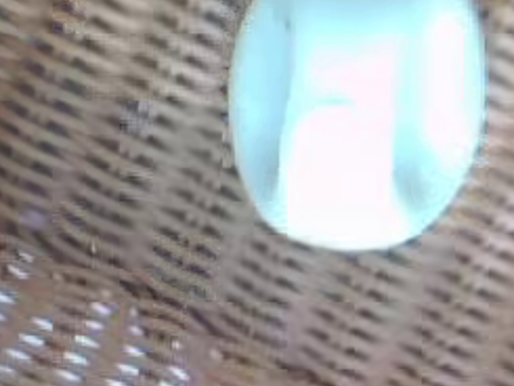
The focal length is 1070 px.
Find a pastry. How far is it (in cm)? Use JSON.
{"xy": [355, 129], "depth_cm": 20.6}
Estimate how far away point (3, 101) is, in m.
0.252
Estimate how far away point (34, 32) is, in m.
0.247
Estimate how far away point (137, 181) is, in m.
0.253
